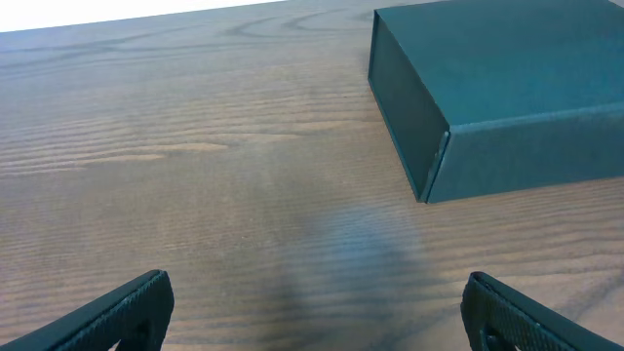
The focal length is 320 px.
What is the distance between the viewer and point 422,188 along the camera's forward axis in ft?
0.810

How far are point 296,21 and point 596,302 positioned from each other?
472 mm

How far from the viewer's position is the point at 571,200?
255 mm

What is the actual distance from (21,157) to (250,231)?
25.9 centimetres

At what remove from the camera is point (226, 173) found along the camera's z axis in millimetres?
288

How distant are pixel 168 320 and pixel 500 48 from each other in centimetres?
27.9

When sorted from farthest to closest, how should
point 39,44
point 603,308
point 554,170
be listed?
point 39,44
point 554,170
point 603,308

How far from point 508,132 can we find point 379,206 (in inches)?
4.15

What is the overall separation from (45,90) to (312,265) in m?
0.409

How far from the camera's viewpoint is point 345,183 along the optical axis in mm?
275

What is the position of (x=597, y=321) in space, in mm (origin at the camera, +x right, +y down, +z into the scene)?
(177, 91, 196)

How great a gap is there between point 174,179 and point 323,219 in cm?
14.2

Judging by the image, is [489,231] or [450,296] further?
[489,231]

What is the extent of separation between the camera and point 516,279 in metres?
0.215

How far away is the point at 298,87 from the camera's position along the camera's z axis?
0.371 meters

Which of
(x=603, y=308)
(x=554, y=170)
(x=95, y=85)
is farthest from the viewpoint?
(x=95, y=85)

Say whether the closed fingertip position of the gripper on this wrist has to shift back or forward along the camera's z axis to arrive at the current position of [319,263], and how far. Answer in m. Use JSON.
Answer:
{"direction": "forward", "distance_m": 0.133}

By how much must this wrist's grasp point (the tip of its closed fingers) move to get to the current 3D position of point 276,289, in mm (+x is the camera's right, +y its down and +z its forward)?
(-25, 44, 122)

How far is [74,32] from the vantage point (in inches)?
19.50

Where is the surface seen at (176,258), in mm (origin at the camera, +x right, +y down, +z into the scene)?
(-103, 62, 235)

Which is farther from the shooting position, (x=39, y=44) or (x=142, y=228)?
(x=39, y=44)

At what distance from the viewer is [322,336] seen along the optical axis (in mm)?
197

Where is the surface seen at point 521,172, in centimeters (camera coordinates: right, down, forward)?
(15.7, -0.3, 23.9)

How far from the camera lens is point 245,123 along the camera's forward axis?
0.332 m

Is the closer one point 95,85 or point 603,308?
point 603,308

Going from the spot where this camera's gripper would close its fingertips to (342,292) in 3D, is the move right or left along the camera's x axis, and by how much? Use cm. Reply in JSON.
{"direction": "right", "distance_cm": 2.0}

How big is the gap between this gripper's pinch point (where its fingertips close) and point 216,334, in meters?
0.139
